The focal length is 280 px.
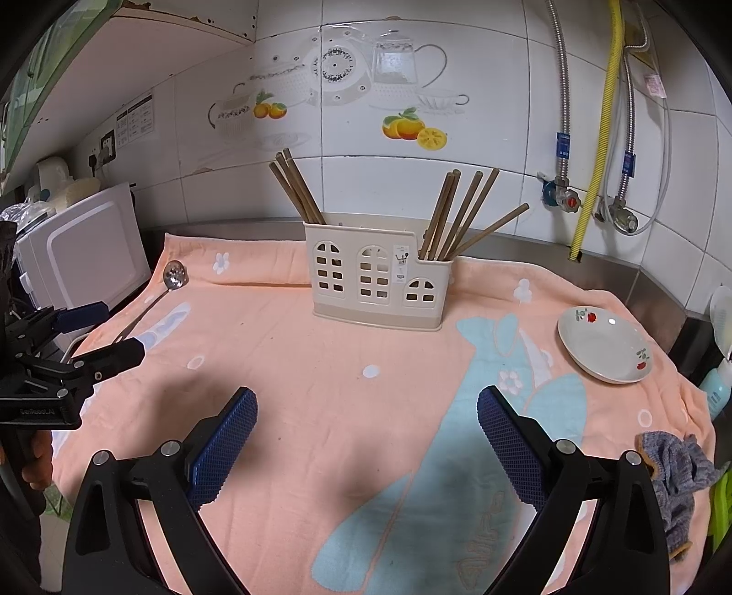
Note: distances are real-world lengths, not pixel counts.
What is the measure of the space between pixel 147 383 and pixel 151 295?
274 millimetres

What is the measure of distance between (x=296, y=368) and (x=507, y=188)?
1.339ft

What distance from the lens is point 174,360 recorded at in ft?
1.060

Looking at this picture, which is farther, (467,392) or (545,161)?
(545,161)

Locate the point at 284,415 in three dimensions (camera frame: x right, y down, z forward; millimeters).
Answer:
(-84, 108, 268)

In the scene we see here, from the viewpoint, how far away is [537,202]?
374mm

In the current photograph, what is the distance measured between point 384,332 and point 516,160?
1.109ft

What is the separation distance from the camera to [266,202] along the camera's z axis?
1.522ft

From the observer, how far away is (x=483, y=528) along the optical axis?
0.539 ft

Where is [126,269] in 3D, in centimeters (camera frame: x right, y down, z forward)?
(-51.4, -8.9, 43.8)

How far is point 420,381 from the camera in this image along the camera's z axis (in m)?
0.312

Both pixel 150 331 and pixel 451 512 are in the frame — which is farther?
pixel 150 331

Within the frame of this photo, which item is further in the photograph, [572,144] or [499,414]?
[572,144]

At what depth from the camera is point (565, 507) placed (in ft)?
0.129

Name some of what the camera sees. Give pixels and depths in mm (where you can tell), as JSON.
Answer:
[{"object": "cream utensil holder", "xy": [375, 284], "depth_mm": 362}, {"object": "small white plate", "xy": [604, 343], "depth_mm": 330}, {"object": "grey-blue rag", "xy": [673, 467]}, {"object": "slotted metal spoon", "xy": [175, 274], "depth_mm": 489}]

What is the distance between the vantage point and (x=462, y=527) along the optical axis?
0.554 feet

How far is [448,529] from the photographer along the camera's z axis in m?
0.169

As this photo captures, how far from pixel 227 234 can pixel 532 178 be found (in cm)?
55.1
